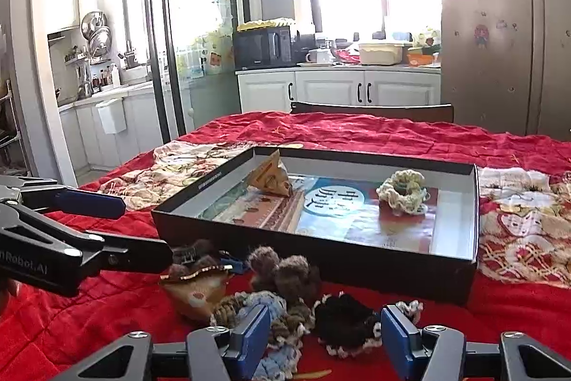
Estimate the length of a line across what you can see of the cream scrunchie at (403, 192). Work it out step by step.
Actual size ~ 5.8 cm
Edges: (376, 192), (427, 192)
Size in the image = 427 - 376 = 51 px
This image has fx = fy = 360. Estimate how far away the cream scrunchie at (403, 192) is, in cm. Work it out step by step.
Depth = focal length * actual size / size in the image = 360 * 5.8 / 51 = 40.9 cm
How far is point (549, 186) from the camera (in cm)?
43.4
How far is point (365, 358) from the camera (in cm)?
22.2
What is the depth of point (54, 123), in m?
1.176
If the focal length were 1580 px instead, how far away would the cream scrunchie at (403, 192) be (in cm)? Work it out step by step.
Depth = focal length * actual size / size in the image = 1580 * 5.8 / 51 = 179.7 cm
